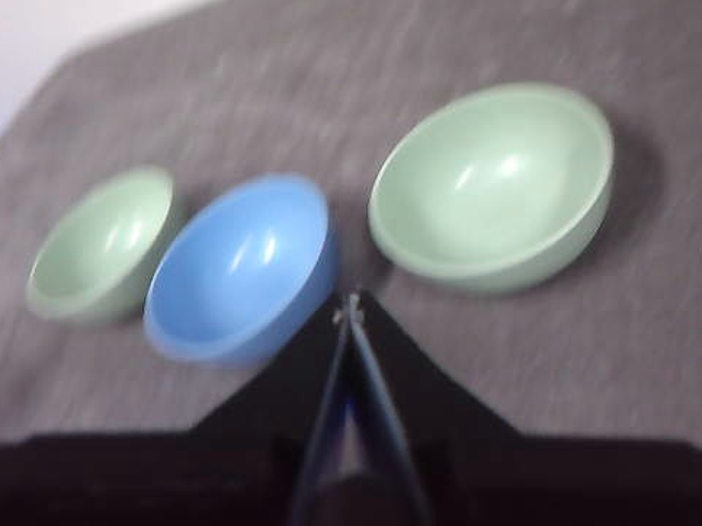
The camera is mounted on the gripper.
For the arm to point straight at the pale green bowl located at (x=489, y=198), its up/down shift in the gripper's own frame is 8.6 cm down.
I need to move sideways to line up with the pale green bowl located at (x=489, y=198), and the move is 8.8 cm to the right.
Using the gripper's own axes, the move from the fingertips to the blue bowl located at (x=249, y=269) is 7.2 cm to the left, 15.9 cm down and 30.4 cm forward.
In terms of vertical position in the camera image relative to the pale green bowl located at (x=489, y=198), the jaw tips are further down.
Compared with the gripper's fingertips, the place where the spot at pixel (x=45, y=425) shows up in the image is lower.
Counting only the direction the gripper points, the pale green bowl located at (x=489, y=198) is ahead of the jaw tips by 26.3 cm.
